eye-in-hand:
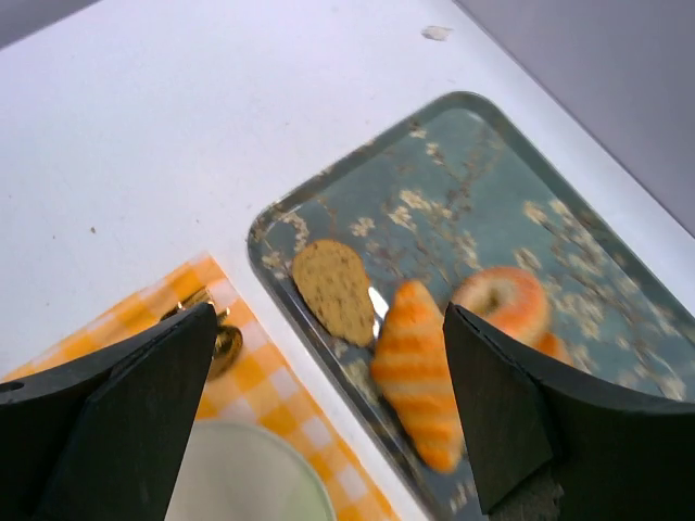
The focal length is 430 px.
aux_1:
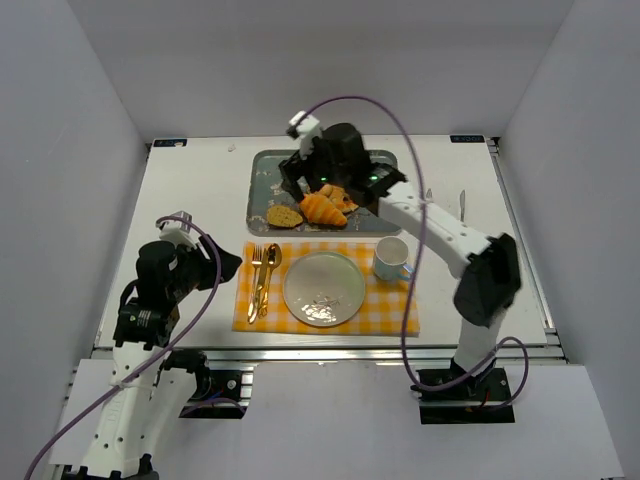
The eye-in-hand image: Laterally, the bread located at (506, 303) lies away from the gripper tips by 5 inches to the right.
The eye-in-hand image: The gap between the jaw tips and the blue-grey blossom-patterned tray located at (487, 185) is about 14 inches.
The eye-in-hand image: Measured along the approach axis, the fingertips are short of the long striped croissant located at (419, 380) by 2 inches.
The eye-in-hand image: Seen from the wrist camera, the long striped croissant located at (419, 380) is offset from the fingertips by 2 inches to the right.
